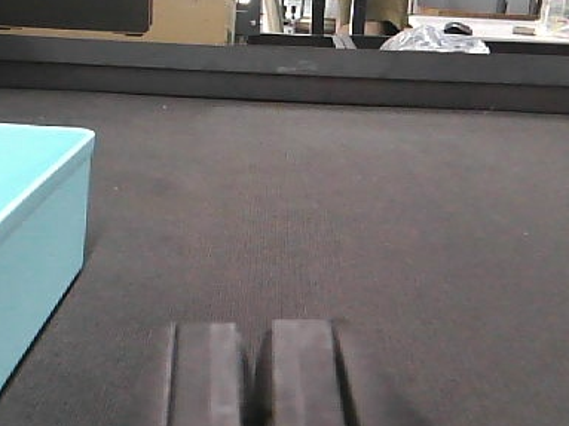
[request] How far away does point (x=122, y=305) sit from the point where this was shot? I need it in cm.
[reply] The depth is 48.9 cm.
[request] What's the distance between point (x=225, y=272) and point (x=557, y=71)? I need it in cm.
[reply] The distance is about 74.8 cm.
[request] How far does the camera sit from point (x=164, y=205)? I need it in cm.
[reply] Maybe 67.0 cm.
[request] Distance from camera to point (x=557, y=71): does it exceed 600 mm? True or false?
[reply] True
